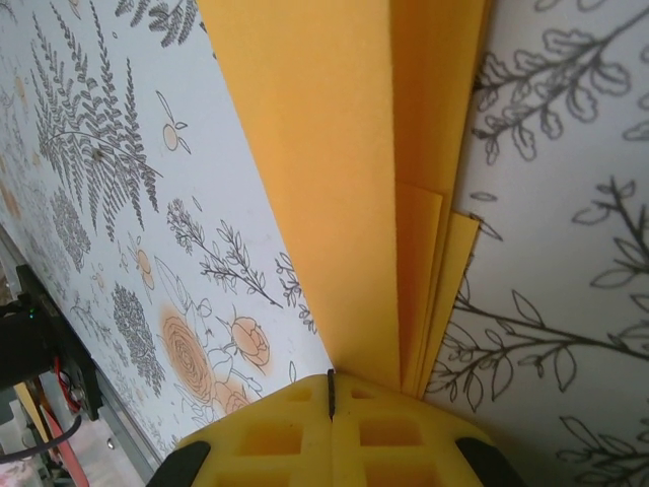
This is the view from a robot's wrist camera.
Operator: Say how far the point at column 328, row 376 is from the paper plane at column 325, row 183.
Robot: Somewhere around 1.7 in.
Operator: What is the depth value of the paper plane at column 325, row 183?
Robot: Looks like 2.9 in.
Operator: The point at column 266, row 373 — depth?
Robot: Estimated at 4.6 in.
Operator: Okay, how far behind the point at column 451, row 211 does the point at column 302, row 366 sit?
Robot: Around 1.7 in deeper.
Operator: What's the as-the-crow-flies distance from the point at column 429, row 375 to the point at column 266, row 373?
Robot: Just about 2.3 in.
